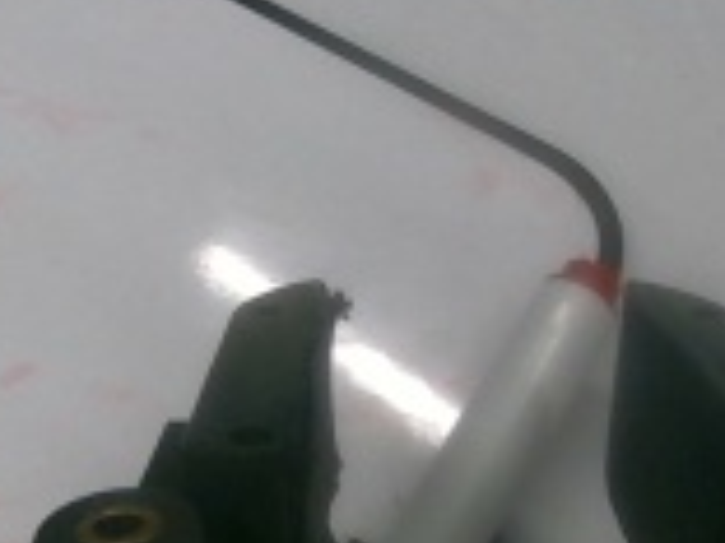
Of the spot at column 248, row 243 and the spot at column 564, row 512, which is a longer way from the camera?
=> The spot at column 248, row 243.
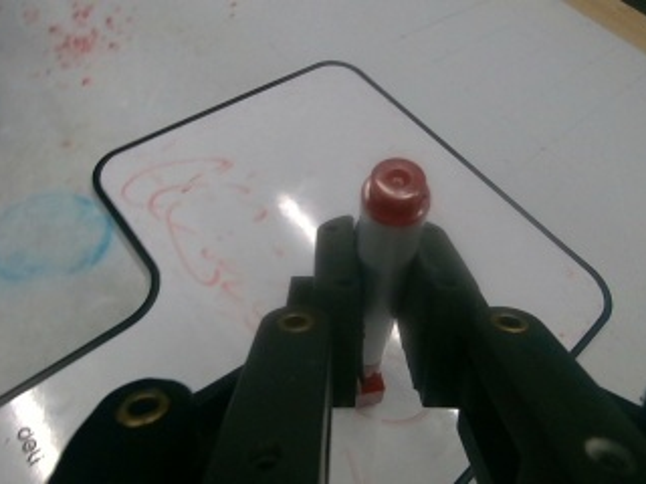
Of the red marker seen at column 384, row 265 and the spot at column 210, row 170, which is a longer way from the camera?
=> The spot at column 210, row 170.
